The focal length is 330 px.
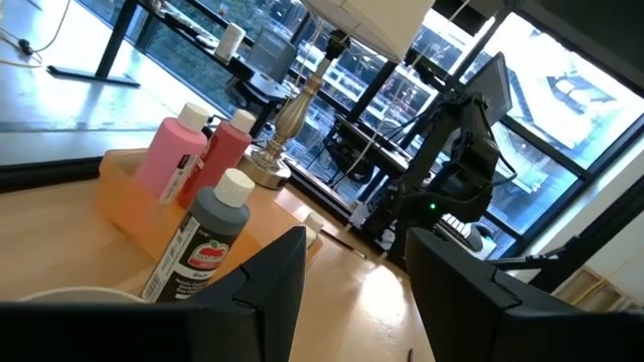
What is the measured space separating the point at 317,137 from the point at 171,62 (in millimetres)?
1908

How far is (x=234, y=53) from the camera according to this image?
2135 mm

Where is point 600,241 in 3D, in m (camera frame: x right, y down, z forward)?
(0.566, 0.118, 0.662)

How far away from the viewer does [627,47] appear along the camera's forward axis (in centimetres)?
287.5

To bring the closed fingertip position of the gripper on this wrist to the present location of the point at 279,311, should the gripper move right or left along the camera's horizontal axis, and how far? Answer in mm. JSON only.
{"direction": "left", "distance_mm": 20}

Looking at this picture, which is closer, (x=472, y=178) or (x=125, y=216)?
(x=125, y=216)

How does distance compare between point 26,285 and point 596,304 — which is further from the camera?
point 596,304

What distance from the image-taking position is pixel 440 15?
3.312 m

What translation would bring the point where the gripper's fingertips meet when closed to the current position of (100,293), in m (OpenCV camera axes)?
(-0.125, 0.037, 0.056)

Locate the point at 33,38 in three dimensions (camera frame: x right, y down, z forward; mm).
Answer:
(-2246, -1125, 2490)

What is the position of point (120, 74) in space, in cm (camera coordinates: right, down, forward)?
(-188.0, -100.7, 296.3)

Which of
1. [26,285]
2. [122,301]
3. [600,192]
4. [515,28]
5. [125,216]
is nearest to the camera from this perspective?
[122,301]

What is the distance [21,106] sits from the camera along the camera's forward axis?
1.818 m

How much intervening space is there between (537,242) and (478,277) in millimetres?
3893

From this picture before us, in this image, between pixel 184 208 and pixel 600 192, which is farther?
pixel 600 192

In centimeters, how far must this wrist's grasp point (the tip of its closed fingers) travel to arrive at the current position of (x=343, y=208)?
73.2

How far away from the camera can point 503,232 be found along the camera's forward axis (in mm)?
3480

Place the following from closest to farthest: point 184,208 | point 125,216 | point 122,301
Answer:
point 122,301
point 125,216
point 184,208

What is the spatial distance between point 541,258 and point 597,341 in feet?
2.668

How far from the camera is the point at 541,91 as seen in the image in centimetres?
317.1

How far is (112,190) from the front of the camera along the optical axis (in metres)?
0.357

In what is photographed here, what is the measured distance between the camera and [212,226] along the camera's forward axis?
0.265 meters

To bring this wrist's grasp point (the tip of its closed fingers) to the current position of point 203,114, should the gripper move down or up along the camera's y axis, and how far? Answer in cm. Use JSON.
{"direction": "up", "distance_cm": 9.4}

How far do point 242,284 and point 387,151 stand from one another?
1269 mm

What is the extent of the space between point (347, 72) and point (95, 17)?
2893 mm

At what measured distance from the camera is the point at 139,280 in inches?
12.99

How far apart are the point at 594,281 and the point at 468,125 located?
3.371 metres
